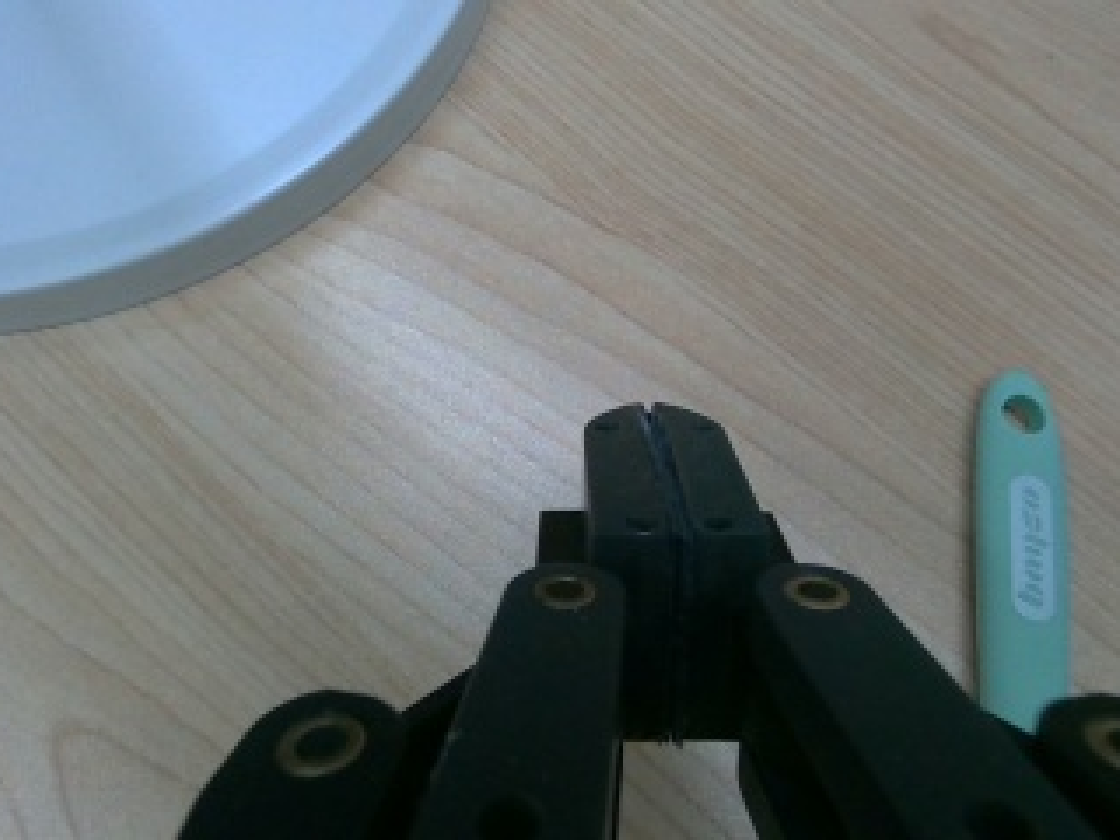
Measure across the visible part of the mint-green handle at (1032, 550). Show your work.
Real size ~ 1.6 cm
Opposite edges: (975, 552), (1070, 549)
Size in pixels = sqrt((1070 - 975)**2 + (552 - 549)**2) = 95 px
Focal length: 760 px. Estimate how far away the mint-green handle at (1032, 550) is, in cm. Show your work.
Depth = focal length * real size / size in pixels = 760 * 1.6 / 95 = 12.8 cm
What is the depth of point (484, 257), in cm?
15.3
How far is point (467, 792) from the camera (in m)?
0.048
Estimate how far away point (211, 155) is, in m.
0.150
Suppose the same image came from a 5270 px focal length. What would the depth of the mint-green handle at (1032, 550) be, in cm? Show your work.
Depth = focal length * real size / size in pixels = 5270 * 1.6 / 95 = 88.8 cm
